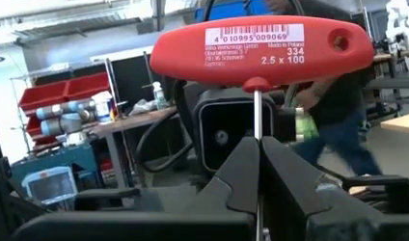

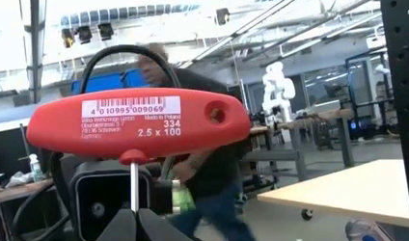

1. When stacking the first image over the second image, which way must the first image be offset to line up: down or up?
down
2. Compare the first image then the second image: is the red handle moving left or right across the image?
left
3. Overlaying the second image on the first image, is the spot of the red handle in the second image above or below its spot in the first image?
below
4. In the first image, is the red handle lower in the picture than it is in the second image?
no
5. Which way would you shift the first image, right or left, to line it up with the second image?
left
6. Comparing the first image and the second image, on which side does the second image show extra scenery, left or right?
right
